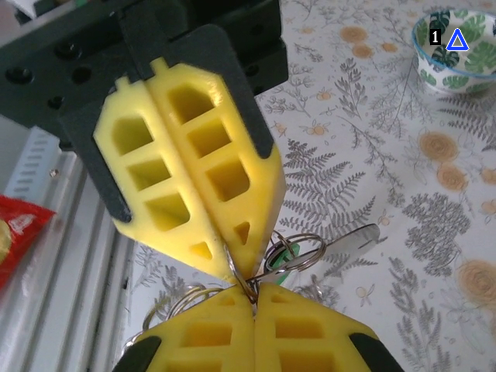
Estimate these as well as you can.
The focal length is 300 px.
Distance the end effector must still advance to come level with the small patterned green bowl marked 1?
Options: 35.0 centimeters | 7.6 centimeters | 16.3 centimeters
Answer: 35.0 centimeters
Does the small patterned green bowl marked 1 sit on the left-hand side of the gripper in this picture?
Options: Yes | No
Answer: No
